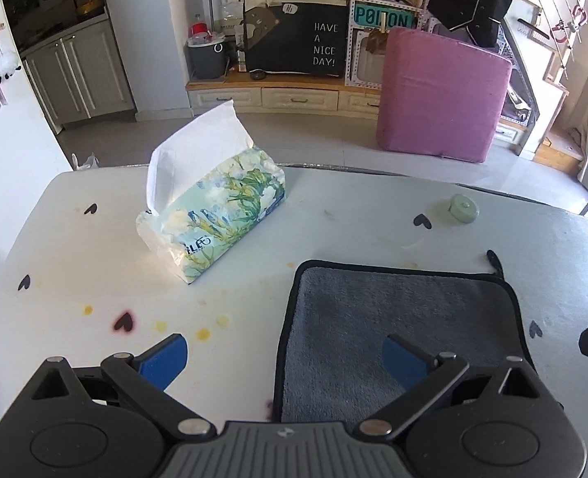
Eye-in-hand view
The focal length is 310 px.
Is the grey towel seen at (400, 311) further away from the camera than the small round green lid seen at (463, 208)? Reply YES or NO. NO
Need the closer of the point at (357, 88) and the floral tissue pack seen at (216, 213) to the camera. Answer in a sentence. Of the two, the point at (357, 88) and the floral tissue pack seen at (216, 213), the one nearest the camera is the floral tissue pack seen at (216, 213).
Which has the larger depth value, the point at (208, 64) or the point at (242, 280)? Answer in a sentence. Seen from the camera, of the point at (208, 64) and the point at (242, 280) the further one is the point at (208, 64).
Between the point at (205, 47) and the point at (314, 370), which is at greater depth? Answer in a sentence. Seen from the camera, of the point at (205, 47) and the point at (314, 370) the further one is the point at (205, 47).
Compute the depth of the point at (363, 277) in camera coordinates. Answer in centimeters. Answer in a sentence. Seen from the camera, the point at (363, 277) lies at a depth of 33.6 cm.
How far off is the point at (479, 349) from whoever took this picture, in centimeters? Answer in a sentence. The z-distance from the camera to the point at (479, 349) is 27.7 cm.
